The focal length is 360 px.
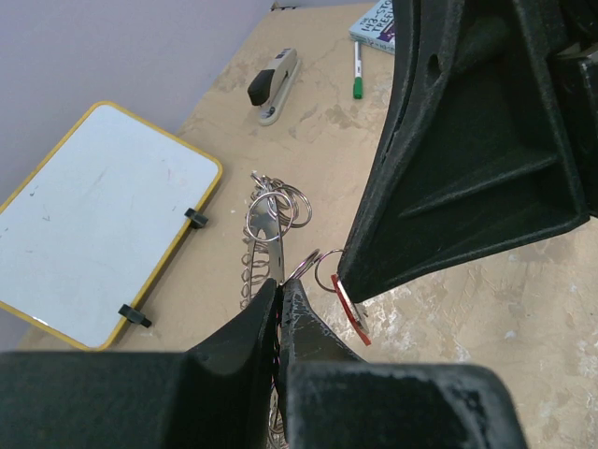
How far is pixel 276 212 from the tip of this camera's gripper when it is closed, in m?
0.04

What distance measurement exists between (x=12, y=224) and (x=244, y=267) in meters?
0.30

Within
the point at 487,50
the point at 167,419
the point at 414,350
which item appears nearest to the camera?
the point at 167,419

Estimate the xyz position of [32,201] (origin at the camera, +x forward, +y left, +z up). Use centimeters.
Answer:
(46.8, 35.4, 3.4)

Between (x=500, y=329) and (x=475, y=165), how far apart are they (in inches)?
10.51

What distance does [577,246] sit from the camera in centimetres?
33.7

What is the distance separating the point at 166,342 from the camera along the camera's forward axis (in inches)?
17.36

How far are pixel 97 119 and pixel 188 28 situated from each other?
259 millimetres

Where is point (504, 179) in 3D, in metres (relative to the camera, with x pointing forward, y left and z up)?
(0.111, -0.062, 0.015)

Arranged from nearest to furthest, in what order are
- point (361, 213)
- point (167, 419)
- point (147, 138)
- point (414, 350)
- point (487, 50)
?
point (167, 419) < point (487, 50) < point (361, 213) < point (414, 350) < point (147, 138)

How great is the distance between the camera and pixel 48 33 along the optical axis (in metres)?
0.48

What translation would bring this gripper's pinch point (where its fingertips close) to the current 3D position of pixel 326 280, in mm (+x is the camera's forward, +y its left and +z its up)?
(262, -34, -34)

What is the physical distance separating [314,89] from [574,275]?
44.3 cm

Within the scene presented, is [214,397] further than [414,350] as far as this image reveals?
No

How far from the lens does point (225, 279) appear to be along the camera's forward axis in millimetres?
460

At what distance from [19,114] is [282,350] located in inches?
22.55

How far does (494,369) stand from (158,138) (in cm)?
50.3

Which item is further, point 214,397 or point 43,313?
point 43,313

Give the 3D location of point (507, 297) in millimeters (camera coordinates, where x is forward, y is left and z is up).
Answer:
(336, -190, -65)

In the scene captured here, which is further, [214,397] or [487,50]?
[487,50]

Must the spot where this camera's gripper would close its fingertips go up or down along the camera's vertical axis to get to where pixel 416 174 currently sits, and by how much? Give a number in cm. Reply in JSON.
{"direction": "up", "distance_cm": 4.2}

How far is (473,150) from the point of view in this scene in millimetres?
114

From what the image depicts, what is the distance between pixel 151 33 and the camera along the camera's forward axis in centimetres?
59.9

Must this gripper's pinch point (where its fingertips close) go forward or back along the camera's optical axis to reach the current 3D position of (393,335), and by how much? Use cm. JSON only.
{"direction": "forward", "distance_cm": 20.6}

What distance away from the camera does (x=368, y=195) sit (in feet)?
0.43

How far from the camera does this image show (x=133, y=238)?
48.1 centimetres

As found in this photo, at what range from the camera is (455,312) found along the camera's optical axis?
0.34m
